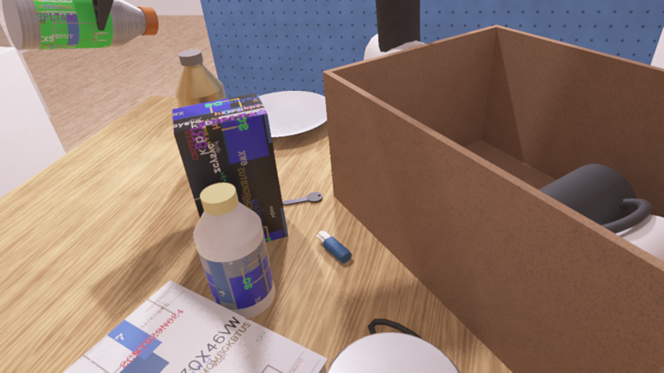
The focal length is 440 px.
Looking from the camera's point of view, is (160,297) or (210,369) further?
(160,297)

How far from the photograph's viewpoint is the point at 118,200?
61.3 cm

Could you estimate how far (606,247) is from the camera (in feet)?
0.807

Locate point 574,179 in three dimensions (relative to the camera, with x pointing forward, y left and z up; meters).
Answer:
(0.442, -0.242, 0.007)

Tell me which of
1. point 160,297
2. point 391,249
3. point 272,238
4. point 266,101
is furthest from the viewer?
point 266,101

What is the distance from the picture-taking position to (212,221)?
37.8cm

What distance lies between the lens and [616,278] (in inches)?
9.73

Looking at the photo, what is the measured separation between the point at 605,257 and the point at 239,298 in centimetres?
29.6

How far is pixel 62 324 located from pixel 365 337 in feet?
1.130

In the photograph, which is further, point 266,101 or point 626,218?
point 266,101

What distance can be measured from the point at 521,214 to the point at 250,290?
245mm

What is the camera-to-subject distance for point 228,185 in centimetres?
38.8

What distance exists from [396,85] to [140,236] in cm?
36.4

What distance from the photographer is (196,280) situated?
0.476 meters

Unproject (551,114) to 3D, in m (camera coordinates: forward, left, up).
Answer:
(0.546, -0.271, 0.089)

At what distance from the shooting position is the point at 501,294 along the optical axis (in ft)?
1.122

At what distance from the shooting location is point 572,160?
542 mm
